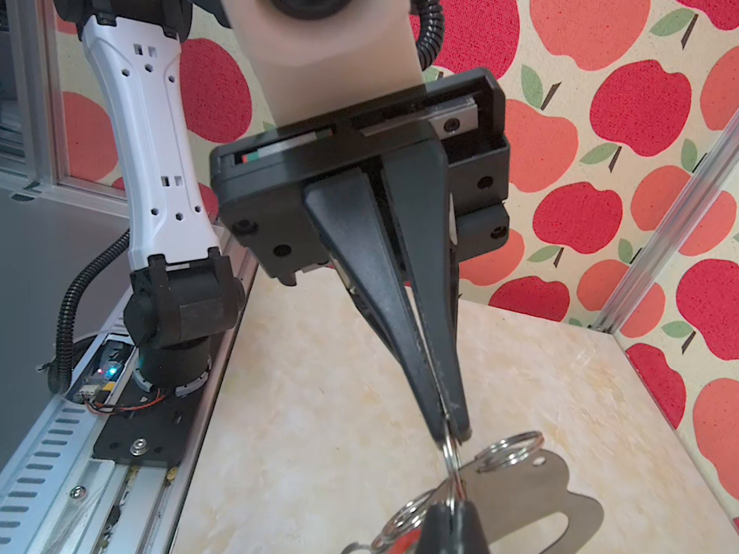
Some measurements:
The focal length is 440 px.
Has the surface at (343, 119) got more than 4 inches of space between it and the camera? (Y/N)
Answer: Y
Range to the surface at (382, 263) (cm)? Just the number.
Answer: 12.9
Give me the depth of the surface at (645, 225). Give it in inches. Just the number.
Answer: 30.8
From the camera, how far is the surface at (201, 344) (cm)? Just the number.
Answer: 47.7
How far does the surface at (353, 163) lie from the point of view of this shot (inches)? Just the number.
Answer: 5.6
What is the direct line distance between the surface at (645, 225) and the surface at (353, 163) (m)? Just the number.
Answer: 0.849
